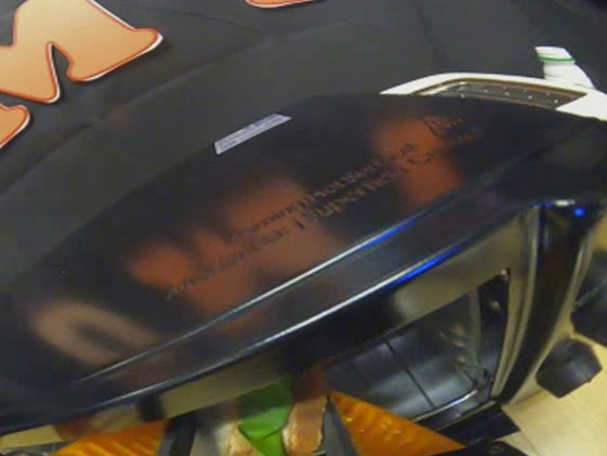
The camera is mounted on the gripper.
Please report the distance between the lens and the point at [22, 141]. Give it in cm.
approx. 32.1 centimetres
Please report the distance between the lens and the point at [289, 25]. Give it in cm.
approx. 41.6 centimetres
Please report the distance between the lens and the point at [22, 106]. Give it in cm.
approx. 29.9 centimetres
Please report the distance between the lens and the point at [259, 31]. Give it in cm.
approx. 40.3 centimetres
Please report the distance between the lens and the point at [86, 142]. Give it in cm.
approx. 37.2 centimetres
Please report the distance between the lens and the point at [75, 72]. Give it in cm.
approx. 31.7 centimetres
